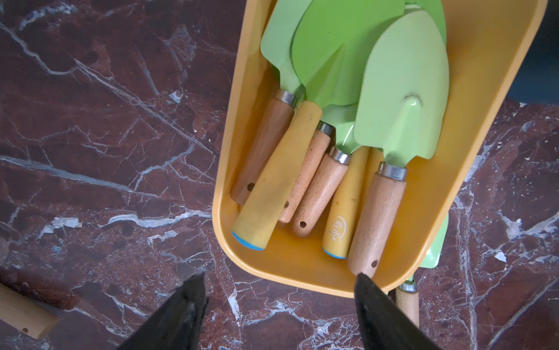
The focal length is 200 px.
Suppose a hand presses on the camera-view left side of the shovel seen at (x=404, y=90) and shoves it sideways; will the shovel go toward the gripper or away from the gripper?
Away from the gripper.
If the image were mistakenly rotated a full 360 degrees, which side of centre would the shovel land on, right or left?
Right.
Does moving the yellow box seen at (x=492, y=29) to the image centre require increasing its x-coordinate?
No.
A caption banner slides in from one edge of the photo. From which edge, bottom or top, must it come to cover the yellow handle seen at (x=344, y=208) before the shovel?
Bottom.
